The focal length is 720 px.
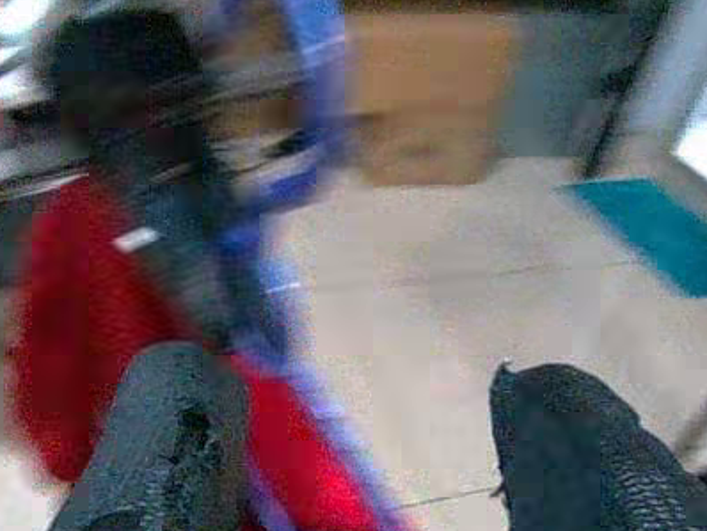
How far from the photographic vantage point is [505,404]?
98mm

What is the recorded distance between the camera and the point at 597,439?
75 millimetres

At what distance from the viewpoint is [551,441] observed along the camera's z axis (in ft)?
0.265

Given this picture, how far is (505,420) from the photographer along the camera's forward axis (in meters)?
0.097

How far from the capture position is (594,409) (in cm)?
8.1

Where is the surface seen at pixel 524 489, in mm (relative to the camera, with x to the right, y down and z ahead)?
(21, 27, 85)

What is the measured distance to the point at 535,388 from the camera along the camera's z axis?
9.1cm

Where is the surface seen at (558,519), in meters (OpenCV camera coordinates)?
(0.022, 0.027, 0.076)

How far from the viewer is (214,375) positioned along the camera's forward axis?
0.277 ft

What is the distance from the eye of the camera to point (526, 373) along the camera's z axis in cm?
9.7

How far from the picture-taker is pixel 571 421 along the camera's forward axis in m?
0.080
